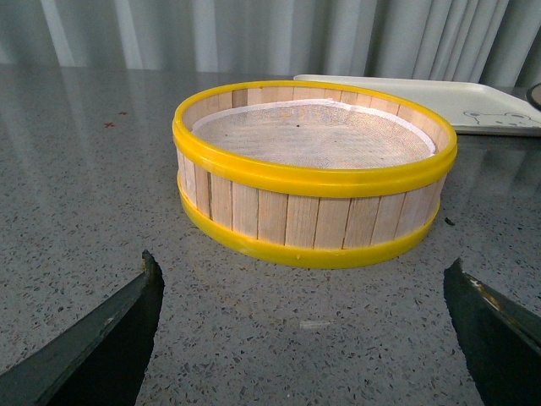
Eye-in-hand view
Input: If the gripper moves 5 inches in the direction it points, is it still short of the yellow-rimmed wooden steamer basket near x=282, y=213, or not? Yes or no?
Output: no
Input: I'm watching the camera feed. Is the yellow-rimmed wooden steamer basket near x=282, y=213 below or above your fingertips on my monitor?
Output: above
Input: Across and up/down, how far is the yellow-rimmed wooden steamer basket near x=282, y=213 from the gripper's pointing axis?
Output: 0.1 inches to the left; 1.2 inches down
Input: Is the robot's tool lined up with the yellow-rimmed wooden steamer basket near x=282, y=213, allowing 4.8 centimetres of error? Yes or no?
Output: yes
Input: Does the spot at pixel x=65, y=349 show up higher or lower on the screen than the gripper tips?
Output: lower
